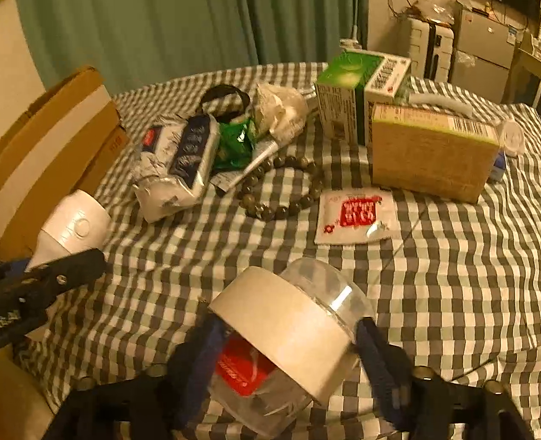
- Tell me how far into the scene the white lid seen at (290, 336) sits, measured from the camera.
(A) 8.2 centimetres (B) 3.8 centimetres
- A
- Distance of the checkered cloth seen at (482, 289) relative to the white lid seen at (290, 336)?
(A) 31.3 centimetres (B) 16.1 centimetres
- B
- Quick check: how far is point (320, 420) from point (340, 222)?
(A) 14.4 centimetres (B) 52.5 centimetres (C) 27.5 centimetres (D) 100.3 centimetres
- A
- How far away from the viewer does the checkered cloth seen at (482, 289) sit?
(A) 57.1 centimetres (B) 14.2 centimetres (C) 7.1 centimetres (D) 28.5 centimetres
- B
